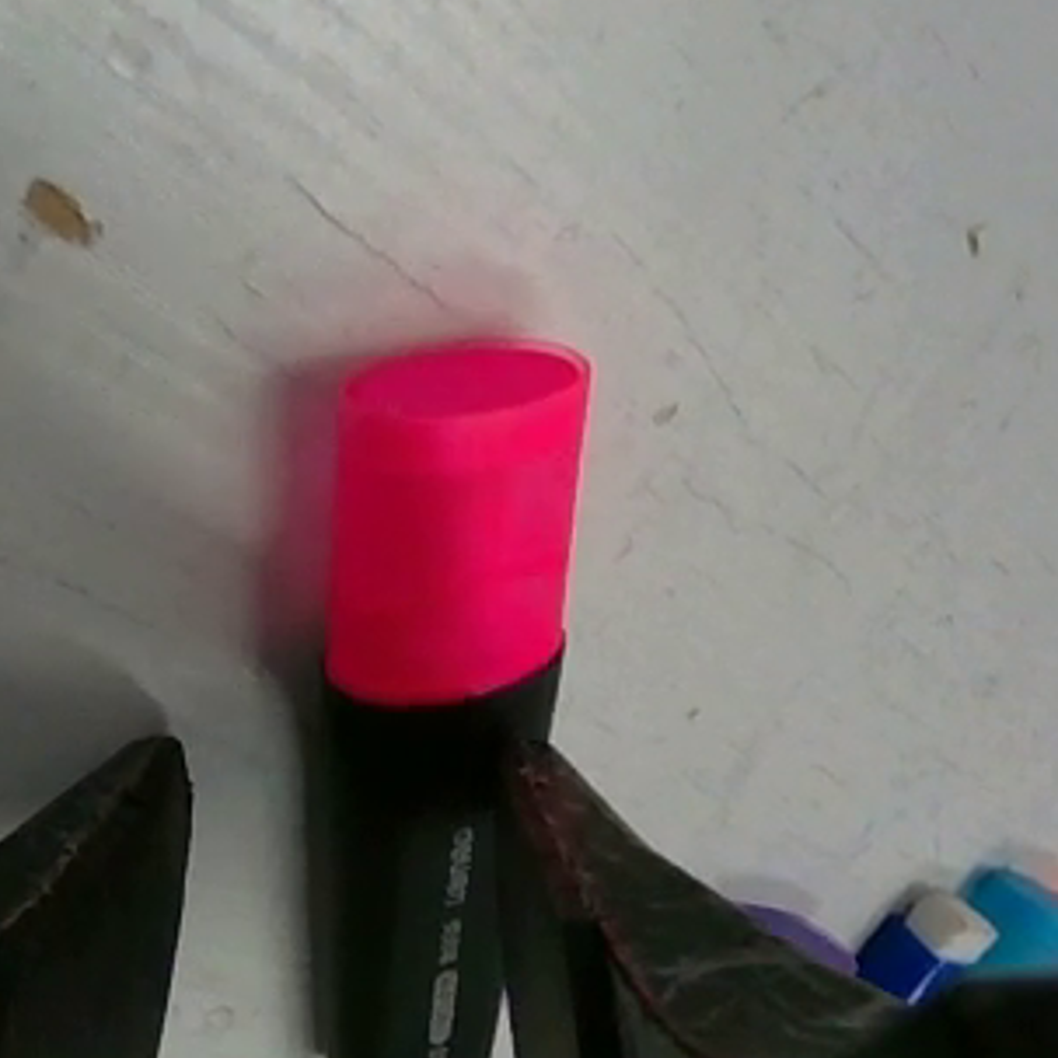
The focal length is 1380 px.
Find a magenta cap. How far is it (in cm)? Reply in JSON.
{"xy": [459, 434], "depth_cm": 12.3}
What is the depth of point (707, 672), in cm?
17.9
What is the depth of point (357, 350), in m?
0.133
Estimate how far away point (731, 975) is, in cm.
8.2
